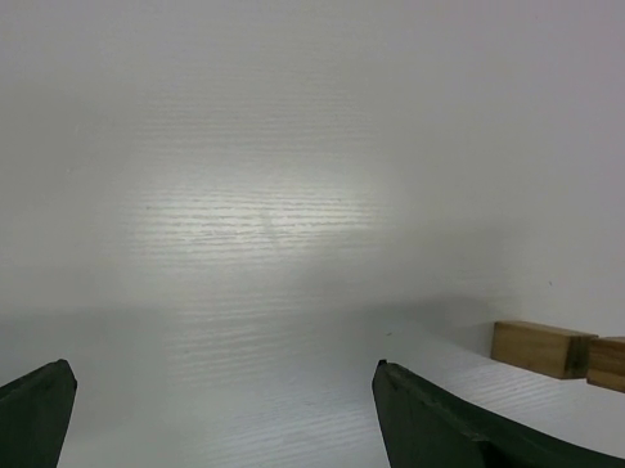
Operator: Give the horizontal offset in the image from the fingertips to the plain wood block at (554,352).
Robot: Right 8.3 inches.
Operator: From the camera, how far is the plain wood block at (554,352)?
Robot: 12.8 inches.
